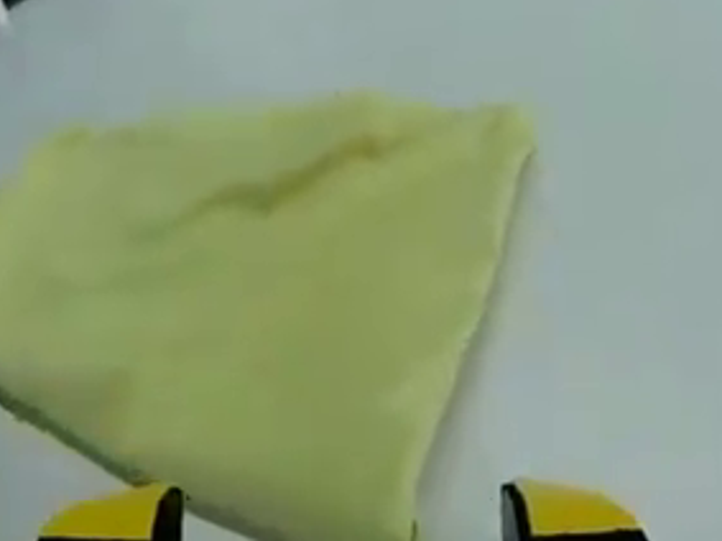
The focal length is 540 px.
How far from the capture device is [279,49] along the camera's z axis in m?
0.392

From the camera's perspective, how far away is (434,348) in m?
0.170

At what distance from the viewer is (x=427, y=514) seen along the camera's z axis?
146 mm

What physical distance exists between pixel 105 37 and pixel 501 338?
647mm

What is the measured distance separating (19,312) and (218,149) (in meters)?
0.145

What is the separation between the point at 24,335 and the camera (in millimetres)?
235

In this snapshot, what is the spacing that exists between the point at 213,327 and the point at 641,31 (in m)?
0.307

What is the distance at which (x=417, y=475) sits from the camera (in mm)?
147

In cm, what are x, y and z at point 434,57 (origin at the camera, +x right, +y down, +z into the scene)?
(4.7, -13.4, 32.1)

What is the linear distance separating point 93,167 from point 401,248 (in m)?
0.237

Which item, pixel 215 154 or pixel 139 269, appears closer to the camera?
pixel 139 269

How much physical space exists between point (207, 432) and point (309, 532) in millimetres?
51

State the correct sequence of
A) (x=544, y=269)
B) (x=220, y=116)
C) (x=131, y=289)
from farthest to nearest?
(x=220, y=116) → (x=131, y=289) → (x=544, y=269)

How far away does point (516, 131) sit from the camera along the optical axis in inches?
9.38

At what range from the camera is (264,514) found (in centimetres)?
14.8

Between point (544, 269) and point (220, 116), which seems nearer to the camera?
point (544, 269)

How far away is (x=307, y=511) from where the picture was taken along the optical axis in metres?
0.144

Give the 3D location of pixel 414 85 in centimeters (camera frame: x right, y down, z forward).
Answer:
(3.2, -10.8, 30.4)

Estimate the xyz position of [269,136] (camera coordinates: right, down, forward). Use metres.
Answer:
(-0.050, -0.073, 0.285)

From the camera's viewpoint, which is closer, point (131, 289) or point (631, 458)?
point (631, 458)

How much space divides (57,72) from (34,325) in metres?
0.476

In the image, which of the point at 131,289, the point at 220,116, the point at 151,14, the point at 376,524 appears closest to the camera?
the point at 376,524

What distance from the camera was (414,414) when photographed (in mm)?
157
